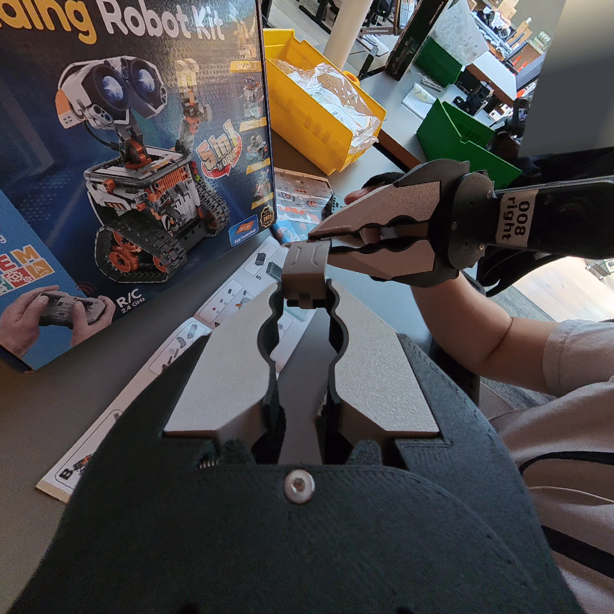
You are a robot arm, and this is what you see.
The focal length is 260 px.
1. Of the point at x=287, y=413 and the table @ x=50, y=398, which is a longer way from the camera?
The point at x=287, y=413.
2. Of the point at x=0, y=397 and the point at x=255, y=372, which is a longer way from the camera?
The point at x=0, y=397.
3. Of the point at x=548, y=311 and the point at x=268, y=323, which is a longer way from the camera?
The point at x=548, y=311.
